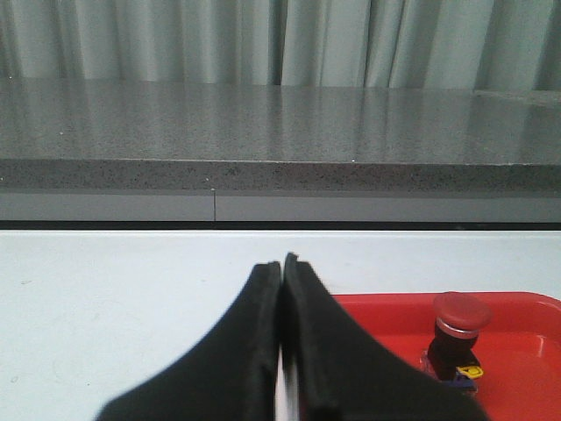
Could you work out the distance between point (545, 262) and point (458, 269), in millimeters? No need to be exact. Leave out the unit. 112
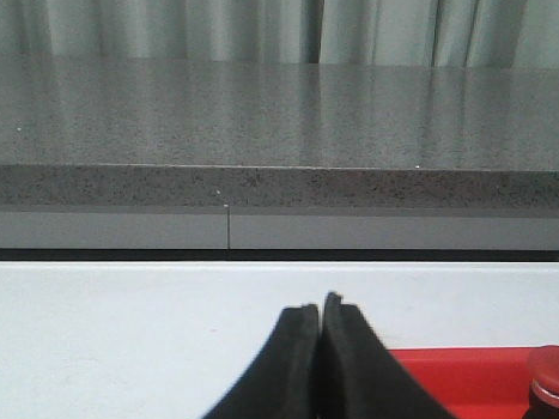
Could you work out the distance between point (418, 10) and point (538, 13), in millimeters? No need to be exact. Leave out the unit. 259
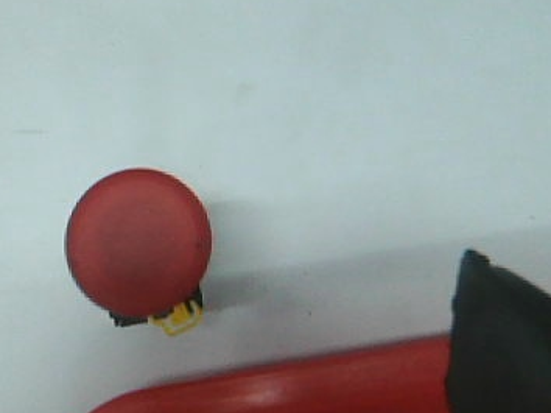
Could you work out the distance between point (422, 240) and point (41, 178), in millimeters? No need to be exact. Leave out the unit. 143
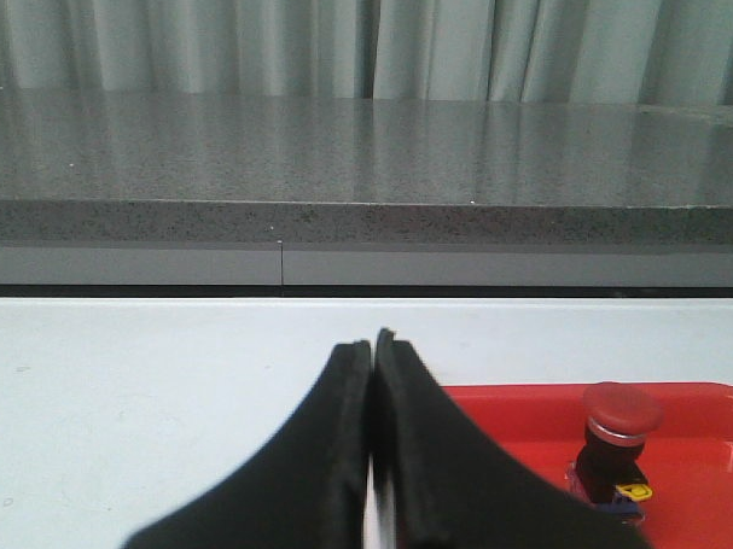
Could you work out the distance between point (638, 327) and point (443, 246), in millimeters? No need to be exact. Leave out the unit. 189
